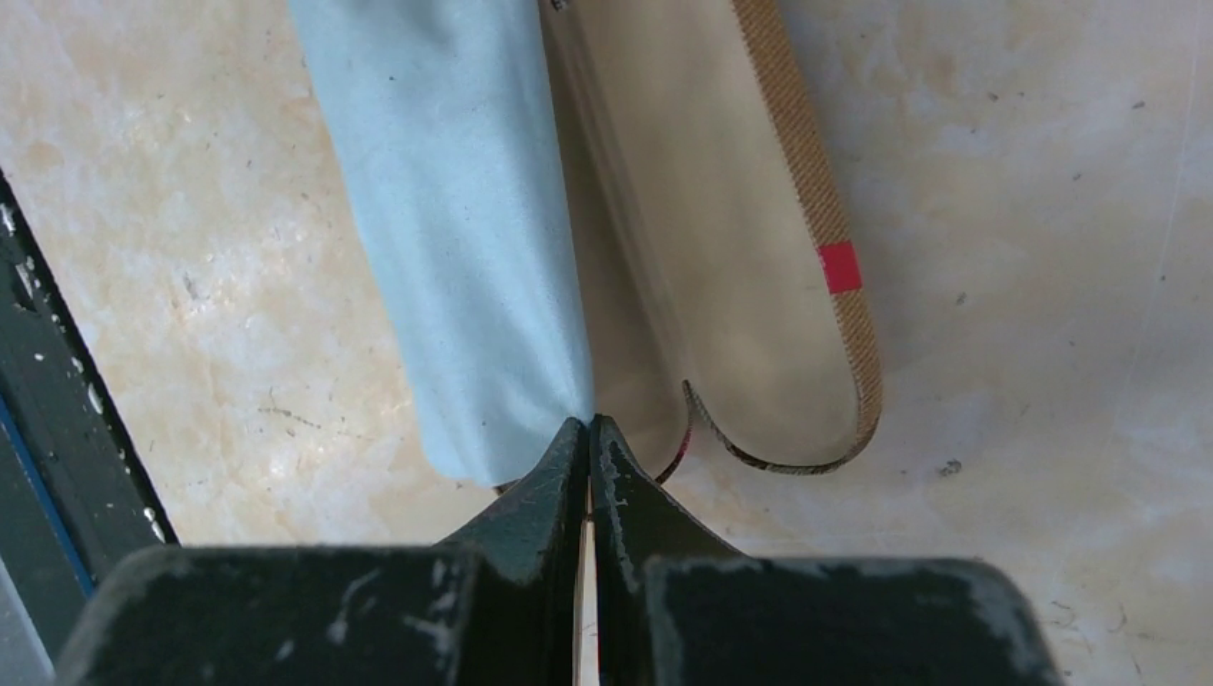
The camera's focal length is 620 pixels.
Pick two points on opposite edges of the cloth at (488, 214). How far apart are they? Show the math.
Actual size ≈ 5.3 cm
Edge pixels: (364, 251), (563, 193)
Size in the image = √((563 - 364)² + (251 - 193)²) = 207 px
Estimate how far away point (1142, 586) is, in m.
0.151
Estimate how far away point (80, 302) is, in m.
0.277
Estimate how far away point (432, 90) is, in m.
0.143
